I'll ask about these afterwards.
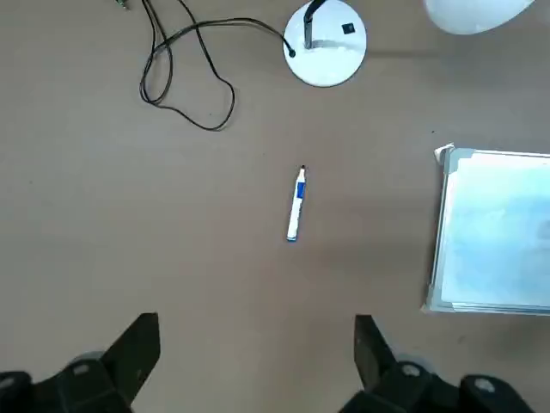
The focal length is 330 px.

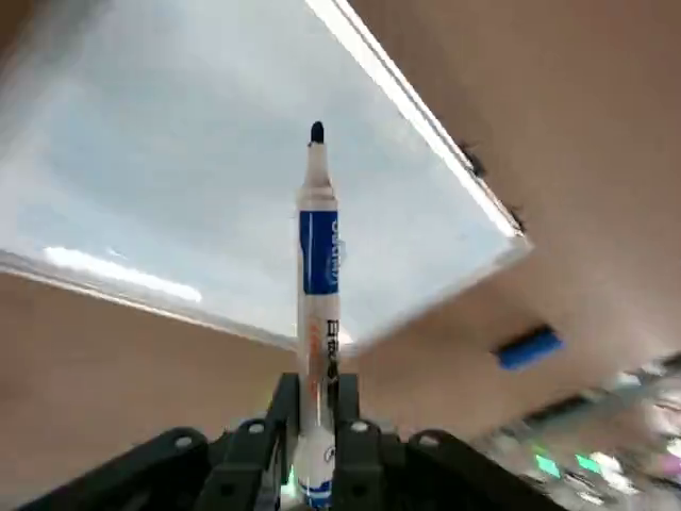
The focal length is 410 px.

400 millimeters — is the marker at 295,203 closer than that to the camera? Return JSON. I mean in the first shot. {"answer": false}
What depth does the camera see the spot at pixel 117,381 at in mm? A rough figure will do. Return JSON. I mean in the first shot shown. {"answer_mm": 106}
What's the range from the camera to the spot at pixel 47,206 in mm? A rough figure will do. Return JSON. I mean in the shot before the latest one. {"answer_mm": 601}
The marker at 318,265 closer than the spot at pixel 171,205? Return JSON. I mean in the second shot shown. {"answer": true}
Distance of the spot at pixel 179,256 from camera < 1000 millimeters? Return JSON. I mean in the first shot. {"answer": true}
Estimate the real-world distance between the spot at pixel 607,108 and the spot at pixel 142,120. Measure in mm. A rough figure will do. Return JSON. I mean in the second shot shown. {"answer_mm": 359}
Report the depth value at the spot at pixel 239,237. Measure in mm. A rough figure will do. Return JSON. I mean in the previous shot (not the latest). {"answer_mm": 608}
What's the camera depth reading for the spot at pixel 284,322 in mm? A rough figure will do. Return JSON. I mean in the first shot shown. {"answer_mm": 626}
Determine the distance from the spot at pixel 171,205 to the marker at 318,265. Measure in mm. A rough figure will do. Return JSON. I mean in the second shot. {"answer_mm": 200}
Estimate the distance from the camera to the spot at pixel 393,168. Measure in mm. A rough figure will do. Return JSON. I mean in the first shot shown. {"answer_mm": 593}
